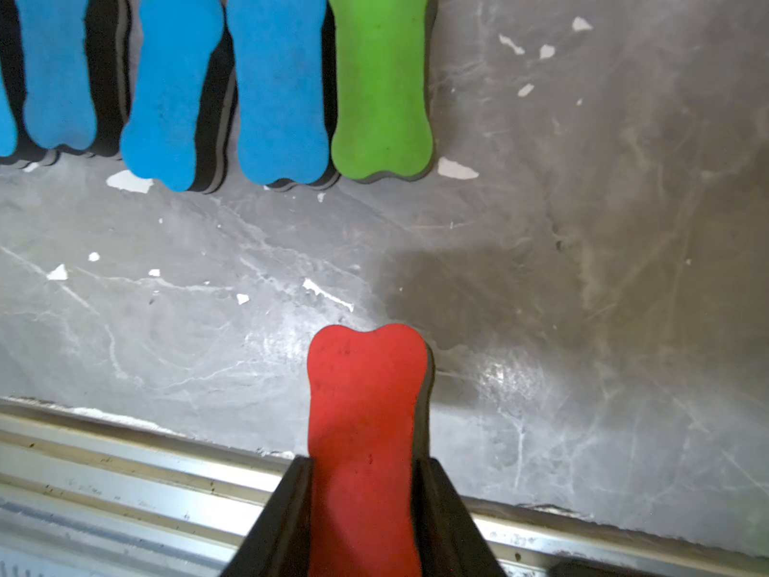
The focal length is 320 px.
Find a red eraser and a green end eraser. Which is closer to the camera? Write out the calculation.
Red eraser: pixel (365, 395), depth ~ 9.3 cm
Green end eraser: pixel (379, 90), depth ~ 11.4 cm
Depths: 9.3 < 11.4
Answer: red eraser
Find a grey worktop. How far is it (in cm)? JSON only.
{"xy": [587, 225], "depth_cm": 12.7}
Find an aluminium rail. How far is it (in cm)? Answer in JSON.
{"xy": [88, 448], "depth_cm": 19.5}
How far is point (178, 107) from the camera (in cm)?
13.2
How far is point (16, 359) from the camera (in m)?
0.197
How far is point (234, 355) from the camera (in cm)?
16.7
